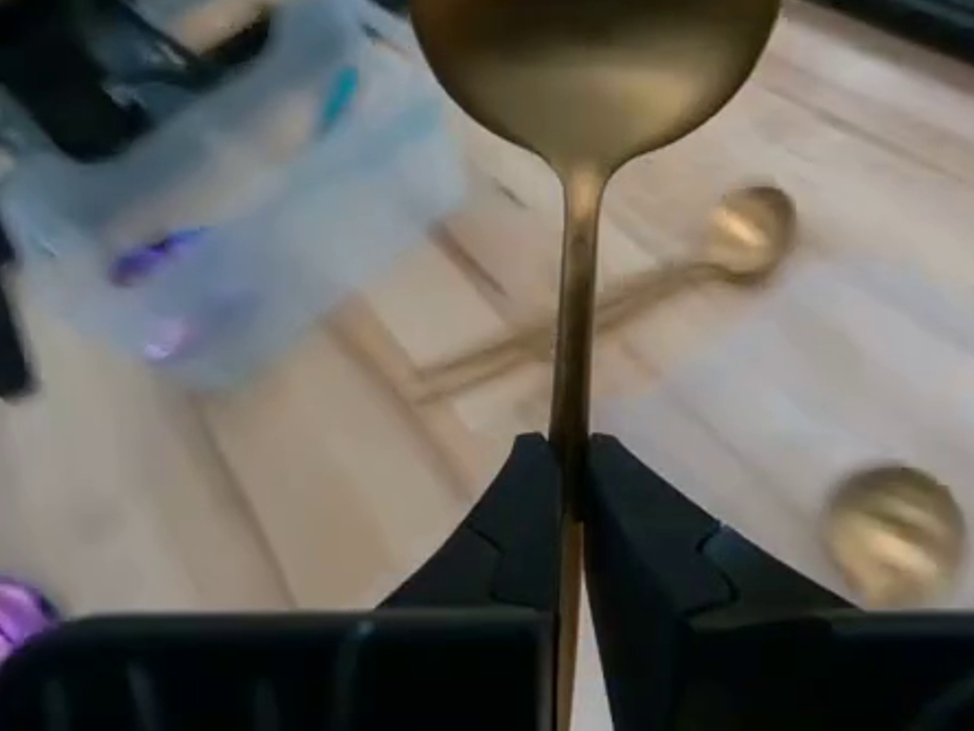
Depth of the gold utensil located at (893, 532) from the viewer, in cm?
22cm.
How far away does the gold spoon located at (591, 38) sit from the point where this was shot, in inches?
4in.
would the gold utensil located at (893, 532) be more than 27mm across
Yes.
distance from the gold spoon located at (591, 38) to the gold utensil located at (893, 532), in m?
0.19m.
